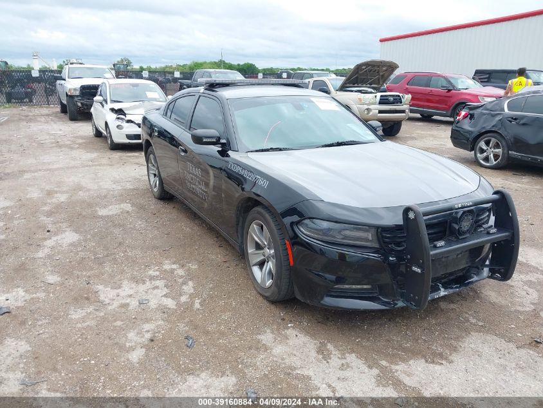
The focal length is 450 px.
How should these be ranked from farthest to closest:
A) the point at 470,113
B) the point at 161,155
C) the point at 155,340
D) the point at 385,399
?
the point at 470,113
the point at 161,155
the point at 155,340
the point at 385,399

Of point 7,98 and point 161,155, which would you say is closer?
point 161,155

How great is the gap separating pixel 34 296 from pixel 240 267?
5.80 ft

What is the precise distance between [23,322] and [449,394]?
118 inches

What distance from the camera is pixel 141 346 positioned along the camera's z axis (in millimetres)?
3085

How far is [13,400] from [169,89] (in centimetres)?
2548

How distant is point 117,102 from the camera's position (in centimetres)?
1042

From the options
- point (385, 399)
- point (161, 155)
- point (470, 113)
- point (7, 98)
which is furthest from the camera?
point (7, 98)

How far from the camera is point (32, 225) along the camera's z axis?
544cm

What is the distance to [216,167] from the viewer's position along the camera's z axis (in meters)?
4.15

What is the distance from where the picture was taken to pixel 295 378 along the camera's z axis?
2.76 metres

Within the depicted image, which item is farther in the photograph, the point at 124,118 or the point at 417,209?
the point at 124,118

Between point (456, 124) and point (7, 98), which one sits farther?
point (7, 98)

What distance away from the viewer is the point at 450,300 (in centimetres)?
365

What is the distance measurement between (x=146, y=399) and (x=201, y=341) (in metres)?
0.61

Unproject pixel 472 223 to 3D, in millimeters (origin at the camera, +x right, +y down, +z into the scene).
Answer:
(1389, 138, 3126)

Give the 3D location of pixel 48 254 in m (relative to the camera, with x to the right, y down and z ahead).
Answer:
(-2.26, 0.52, 4.60)

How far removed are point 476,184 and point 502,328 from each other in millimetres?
1101

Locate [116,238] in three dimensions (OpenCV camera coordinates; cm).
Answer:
(-172, 38, 501)

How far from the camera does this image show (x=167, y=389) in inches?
105

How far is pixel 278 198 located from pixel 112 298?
165cm

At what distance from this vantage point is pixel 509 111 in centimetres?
794

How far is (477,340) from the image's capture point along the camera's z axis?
3.14 meters
